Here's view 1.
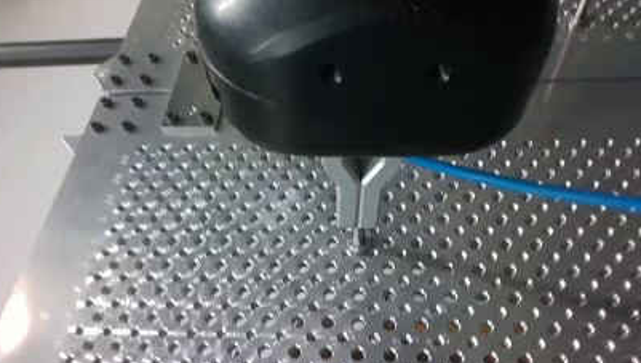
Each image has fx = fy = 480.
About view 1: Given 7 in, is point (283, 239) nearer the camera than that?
No.
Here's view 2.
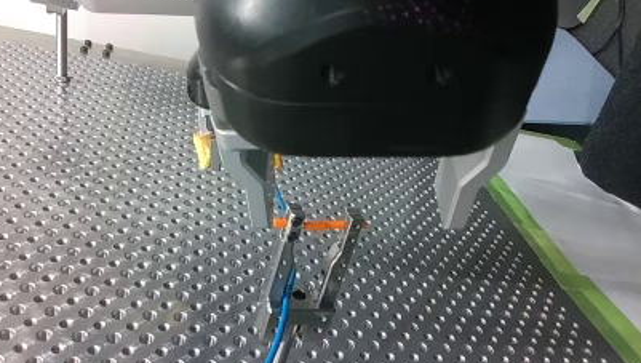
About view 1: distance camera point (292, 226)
Approx. 14.3 in.
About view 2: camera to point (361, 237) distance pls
Approx. 18.8 in.
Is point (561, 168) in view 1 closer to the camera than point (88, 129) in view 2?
Yes.
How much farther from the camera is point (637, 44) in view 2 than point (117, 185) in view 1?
16.7 in.
